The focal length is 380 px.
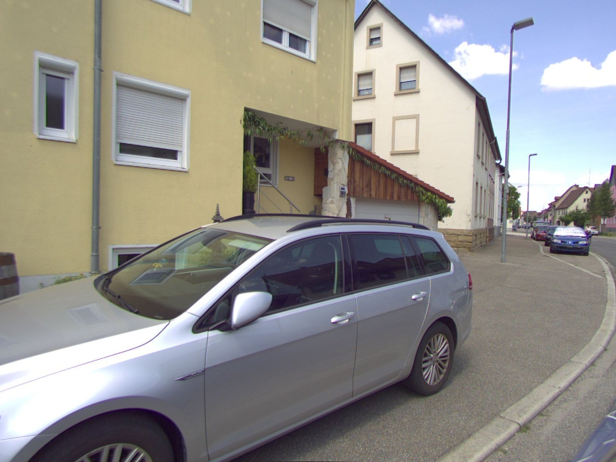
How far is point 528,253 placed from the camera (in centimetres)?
1726

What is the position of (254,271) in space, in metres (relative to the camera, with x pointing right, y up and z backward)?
(-0.53, -0.39, -3.78)

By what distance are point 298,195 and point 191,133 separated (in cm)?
401

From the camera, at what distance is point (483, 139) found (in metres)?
21.8

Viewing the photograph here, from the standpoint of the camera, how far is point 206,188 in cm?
724

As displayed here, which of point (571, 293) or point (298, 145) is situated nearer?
point (571, 293)

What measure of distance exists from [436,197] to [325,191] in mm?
4808

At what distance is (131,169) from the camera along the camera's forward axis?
6354 mm

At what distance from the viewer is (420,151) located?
61.0ft

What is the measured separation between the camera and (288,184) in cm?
1019

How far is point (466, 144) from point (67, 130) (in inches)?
641

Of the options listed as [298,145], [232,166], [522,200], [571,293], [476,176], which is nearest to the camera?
[232,166]

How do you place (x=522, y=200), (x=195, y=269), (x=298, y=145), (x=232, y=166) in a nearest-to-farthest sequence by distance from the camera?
(x=195, y=269) → (x=232, y=166) → (x=298, y=145) → (x=522, y=200)

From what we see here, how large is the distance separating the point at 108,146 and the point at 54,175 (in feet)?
2.90

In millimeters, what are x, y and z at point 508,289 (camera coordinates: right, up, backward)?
(4416, -1235, -8394)

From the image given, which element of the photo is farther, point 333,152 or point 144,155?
point 333,152

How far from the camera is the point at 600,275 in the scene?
11.5 metres

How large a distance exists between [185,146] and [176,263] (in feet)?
15.3

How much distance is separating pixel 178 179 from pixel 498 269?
9.43m

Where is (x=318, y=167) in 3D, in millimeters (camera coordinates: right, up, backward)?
(309, 1697, -10597)

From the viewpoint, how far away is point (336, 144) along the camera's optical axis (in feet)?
31.1

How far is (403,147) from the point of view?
62.3ft
